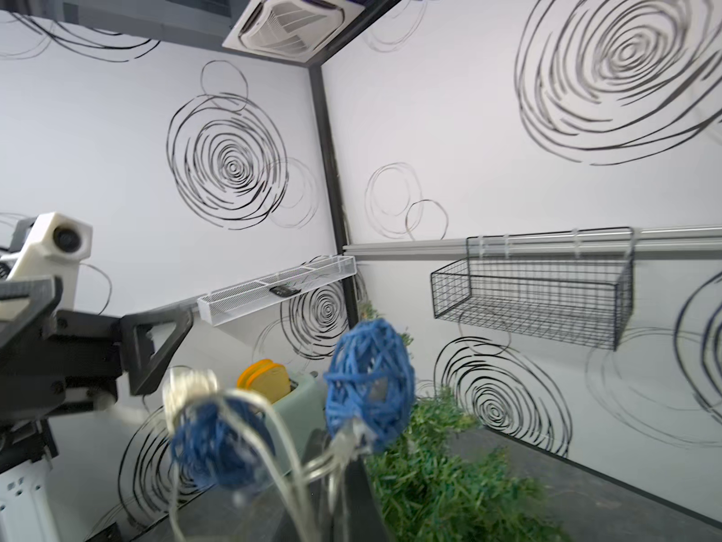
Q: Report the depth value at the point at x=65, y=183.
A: 51.8 cm from the camera.
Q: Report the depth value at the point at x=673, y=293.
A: 52.7 cm from the camera.
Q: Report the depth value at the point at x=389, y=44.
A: 74.1 cm from the camera.
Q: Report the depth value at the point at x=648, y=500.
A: 56.6 cm from the camera.
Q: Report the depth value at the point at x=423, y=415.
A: 24.8 cm from the camera.
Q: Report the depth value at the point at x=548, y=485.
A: 60.2 cm from the camera.
